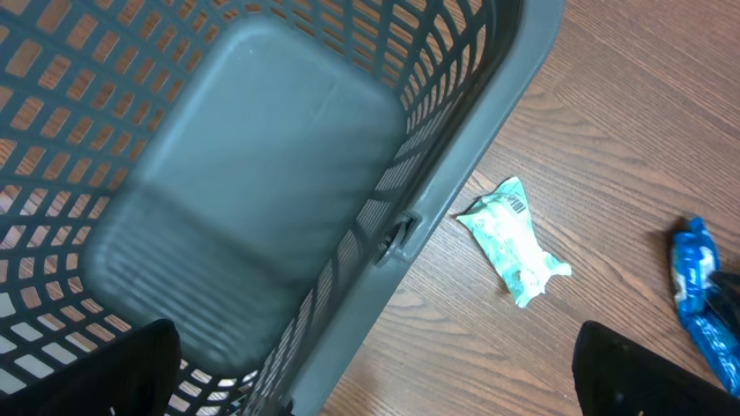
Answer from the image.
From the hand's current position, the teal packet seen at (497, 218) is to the right.
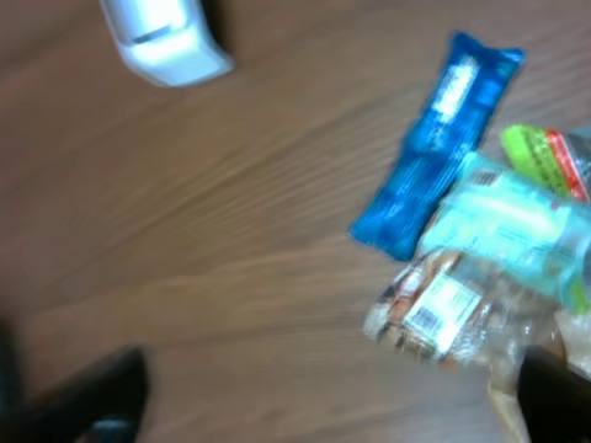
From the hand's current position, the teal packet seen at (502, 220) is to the right.
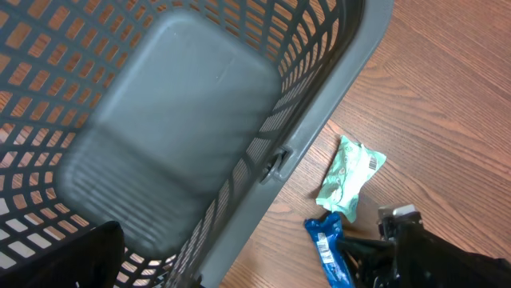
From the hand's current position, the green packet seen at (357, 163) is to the right.
